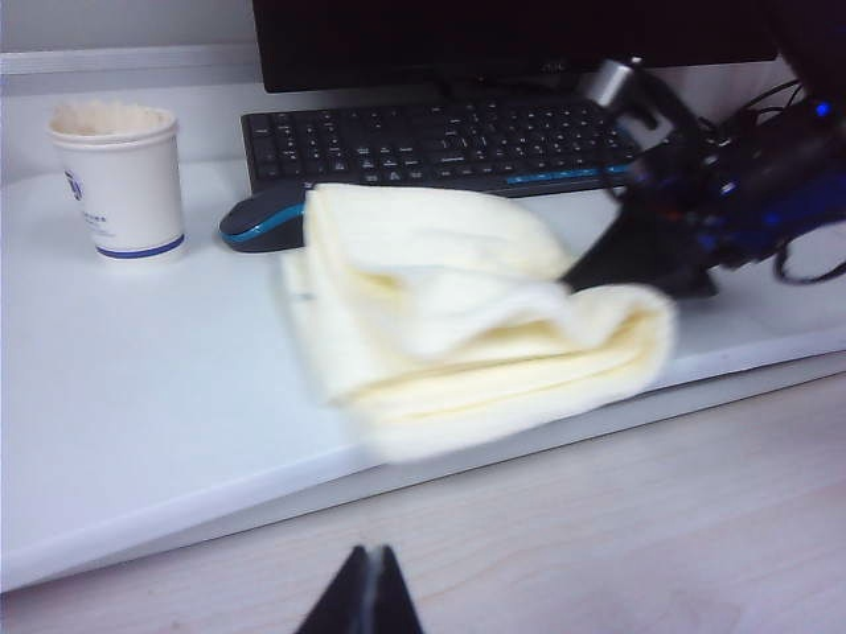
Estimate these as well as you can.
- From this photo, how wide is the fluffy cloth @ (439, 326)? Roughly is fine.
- 21cm.
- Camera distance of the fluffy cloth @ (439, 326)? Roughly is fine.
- 29cm.
